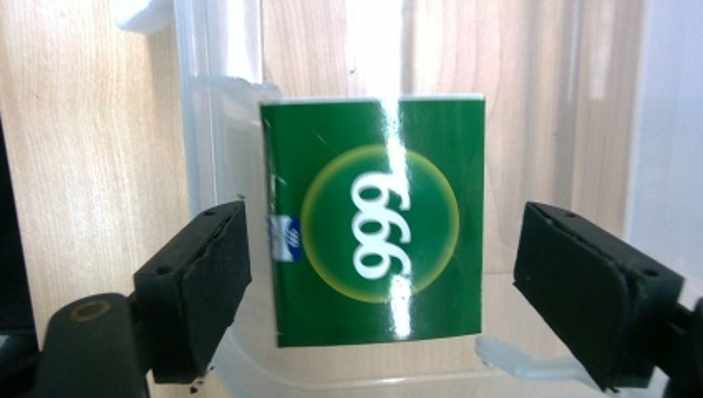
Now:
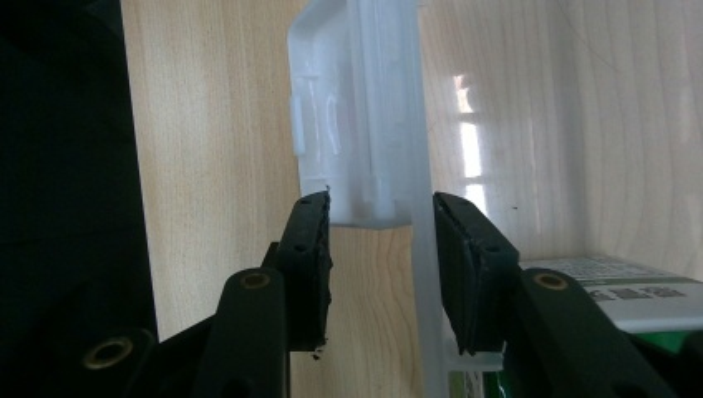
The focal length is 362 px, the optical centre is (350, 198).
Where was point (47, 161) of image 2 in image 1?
out of view
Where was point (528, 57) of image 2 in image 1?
out of view
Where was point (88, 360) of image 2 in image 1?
on the gripper
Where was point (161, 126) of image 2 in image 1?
out of view
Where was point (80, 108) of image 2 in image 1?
out of view
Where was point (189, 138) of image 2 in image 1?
out of view
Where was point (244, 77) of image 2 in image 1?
out of view
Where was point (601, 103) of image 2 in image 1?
out of view
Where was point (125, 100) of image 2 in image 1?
out of view
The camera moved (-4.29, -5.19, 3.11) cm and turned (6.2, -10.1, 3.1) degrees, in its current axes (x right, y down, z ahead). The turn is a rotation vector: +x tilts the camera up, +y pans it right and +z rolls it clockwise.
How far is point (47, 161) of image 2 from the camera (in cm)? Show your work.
Same point in image 1: out of view, so can't triangulate
Estimated depth ≈ 20.2 cm
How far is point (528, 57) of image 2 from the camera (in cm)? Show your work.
Same point in image 1: out of view, so can't triangulate
Estimated depth ≈ 16.3 cm
